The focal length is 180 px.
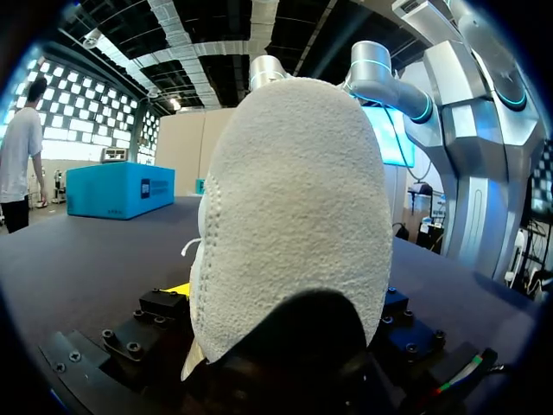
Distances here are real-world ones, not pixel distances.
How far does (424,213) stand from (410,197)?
0.383m

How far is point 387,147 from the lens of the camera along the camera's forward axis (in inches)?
59.58

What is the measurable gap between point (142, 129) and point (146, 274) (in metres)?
6.759

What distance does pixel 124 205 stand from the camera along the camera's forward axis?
330 millimetres

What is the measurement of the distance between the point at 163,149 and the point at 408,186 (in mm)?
3885

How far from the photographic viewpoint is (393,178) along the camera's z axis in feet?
6.629

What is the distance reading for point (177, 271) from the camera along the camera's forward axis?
0.553 ft

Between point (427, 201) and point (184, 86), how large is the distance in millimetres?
6726

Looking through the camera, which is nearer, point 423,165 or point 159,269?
point 159,269

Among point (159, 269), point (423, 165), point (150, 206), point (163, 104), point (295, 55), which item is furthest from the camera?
point (163, 104)

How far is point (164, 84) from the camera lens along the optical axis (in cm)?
385.9

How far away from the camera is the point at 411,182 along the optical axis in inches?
92.76

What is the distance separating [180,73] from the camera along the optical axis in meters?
3.531

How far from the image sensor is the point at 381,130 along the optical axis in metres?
1.513

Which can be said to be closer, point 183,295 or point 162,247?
point 183,295

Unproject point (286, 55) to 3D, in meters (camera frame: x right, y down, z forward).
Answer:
(0.283, -3.928, 3.356)

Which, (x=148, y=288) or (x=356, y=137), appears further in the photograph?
(x=148, y=288)

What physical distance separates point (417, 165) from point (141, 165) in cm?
331.4

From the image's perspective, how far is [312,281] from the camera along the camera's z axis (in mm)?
44

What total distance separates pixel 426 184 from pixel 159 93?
23.937ft

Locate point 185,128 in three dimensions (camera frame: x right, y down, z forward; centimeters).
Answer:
(-128.9, -119.4, 220.0)

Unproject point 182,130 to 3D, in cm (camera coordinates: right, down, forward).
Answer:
(-133.1, -117.4, 220.3)

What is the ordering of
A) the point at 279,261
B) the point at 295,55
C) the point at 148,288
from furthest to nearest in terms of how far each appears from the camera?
the point at 295,55 → the point at 148,288 → the point at 279,261
